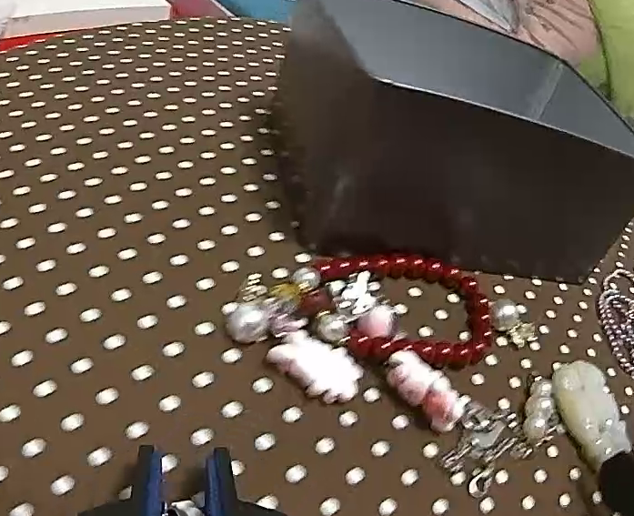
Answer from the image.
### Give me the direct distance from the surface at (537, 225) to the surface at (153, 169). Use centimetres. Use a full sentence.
In the real scene, the surface at (537, 225) and the surface at (153, 169) are separated by 14.5cm, point to point.

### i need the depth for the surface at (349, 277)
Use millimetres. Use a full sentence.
From the viewpoint of this photo, the surface at (349, 277) is 184mm away.

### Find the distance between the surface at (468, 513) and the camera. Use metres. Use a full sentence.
The estimated depth of the surface at (468, 513) from the camera is 0.140m.

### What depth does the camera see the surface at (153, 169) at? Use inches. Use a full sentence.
Looking through the camera, the surface at (153, 169) is about 7.9in away.

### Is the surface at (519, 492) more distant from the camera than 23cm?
no

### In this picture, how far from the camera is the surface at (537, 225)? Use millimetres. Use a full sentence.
The distance from the camera to the surface at (537, 225) is 202mm.

